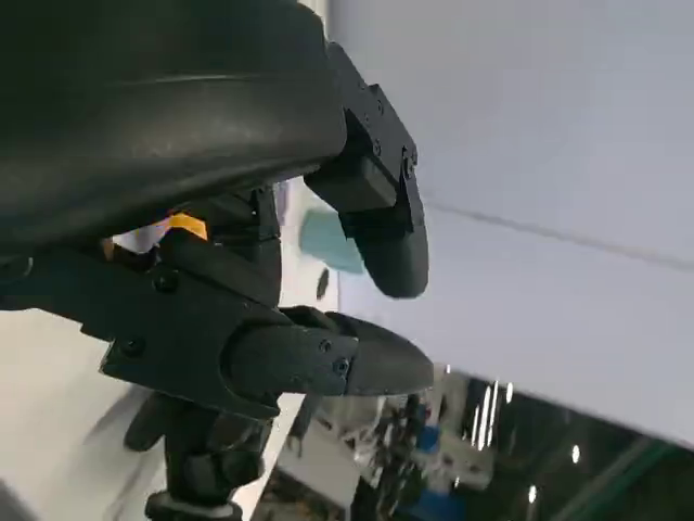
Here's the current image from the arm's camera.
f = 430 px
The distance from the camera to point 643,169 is 47 cm.
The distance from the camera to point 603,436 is 327 cm.
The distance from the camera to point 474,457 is 379 cm.
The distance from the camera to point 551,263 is 60 cm.
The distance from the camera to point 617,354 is 66 cm.
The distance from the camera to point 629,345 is 63 cm.
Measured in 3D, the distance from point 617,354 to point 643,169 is 32 cm.
